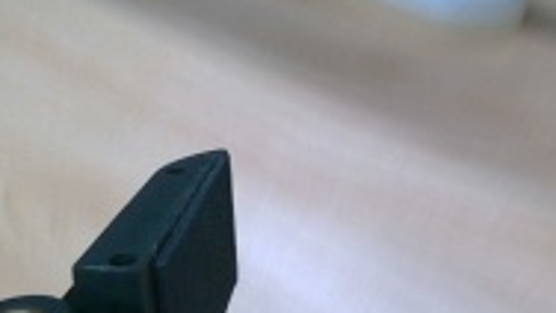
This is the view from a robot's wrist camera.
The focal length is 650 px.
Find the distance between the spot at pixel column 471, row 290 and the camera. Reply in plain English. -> Maybe 183 mm.
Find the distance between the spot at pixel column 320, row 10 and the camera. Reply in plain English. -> Maybe 282 mm.
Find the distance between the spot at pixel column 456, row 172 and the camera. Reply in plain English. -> Maybe 215 mm.
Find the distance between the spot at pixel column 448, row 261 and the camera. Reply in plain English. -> Maybe 191 mm.
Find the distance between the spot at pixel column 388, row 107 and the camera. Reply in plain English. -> Maybe 238 mm.
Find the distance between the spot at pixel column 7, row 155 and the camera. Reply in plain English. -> Maybe 231 mm.
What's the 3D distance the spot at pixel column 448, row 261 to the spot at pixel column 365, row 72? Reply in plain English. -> About 92 mm, straight-line.
